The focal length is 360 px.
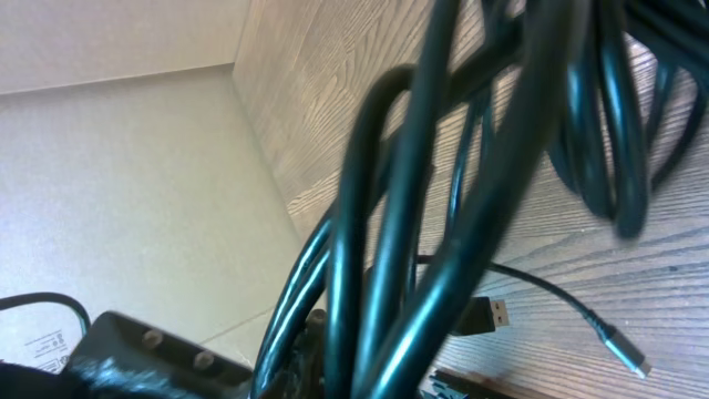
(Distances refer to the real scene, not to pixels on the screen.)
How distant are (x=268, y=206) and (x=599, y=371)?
768 millimetres

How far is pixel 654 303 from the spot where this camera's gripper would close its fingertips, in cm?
29.5

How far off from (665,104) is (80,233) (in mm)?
948

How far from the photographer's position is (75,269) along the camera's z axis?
0.740 metres

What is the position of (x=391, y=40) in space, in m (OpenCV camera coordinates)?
(0.046, -0.179, 0.410)

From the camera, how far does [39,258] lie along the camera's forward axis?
0.718 metres

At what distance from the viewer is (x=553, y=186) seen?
30.8cm

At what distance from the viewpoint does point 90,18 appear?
0.608 meters

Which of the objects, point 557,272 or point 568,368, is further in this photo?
point 568,368

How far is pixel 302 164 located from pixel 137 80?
1.567 ft

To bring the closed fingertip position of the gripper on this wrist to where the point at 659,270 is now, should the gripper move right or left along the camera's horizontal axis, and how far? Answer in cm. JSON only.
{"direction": "right", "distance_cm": 22.6}

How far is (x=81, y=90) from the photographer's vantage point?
80.7 cm

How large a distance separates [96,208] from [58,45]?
32.8 centimetres

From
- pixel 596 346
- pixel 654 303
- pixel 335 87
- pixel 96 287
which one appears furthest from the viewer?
pixel 96 287

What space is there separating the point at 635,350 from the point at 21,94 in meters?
1.091

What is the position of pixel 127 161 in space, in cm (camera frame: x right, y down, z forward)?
(-51.4, -8.3, 82.1)

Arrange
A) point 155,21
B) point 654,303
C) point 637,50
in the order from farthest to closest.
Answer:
point 155,21, point 654,303, point 637,50

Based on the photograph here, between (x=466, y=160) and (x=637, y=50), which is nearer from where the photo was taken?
(x=637, y=50)

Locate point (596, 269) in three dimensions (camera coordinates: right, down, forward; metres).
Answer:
(0.206, 0.061, 0.300)

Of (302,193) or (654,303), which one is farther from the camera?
(302,193)

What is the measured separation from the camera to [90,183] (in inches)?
30.75

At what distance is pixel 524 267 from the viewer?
0.362 metres

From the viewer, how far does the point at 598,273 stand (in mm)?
299

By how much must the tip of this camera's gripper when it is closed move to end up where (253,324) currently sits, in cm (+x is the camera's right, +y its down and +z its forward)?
(-23.7, 27.1, 77.0)

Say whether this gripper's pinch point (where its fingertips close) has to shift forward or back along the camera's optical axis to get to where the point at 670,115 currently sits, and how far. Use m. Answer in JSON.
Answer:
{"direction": "forward", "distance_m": 0.131}

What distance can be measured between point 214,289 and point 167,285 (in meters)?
0.101

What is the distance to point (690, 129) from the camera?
0.220 meters
